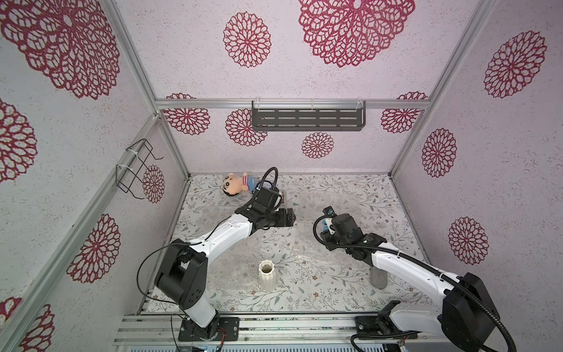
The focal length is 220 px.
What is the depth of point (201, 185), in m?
1.19
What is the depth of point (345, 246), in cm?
67.1
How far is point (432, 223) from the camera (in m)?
0.98
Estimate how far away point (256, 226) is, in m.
0.64
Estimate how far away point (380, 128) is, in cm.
107.4
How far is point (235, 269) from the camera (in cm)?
88.9
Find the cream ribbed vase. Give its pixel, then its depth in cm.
(267, 280), 72.8 cm
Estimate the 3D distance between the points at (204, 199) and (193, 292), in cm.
72.6
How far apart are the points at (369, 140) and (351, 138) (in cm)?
9.6
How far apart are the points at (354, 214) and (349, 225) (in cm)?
45.0
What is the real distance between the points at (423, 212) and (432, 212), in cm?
6.2
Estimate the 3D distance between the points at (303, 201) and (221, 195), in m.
0.43
